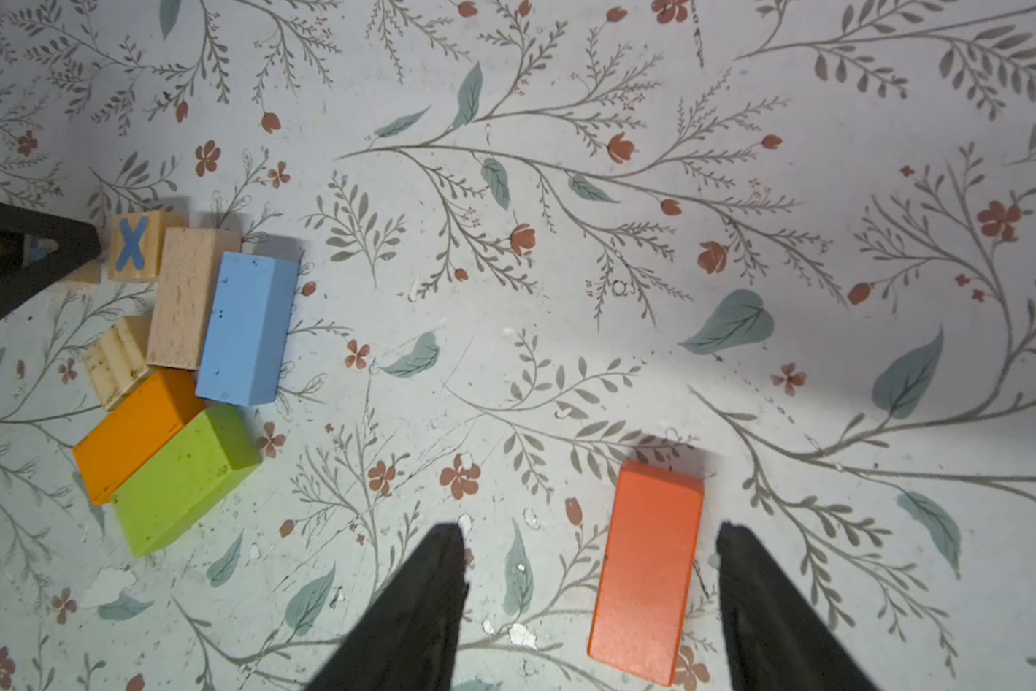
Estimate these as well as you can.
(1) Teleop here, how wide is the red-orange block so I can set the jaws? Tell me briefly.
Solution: About 2.9 centimetres.
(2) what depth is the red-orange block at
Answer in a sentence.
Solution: It's about 16.4 centimetres away.
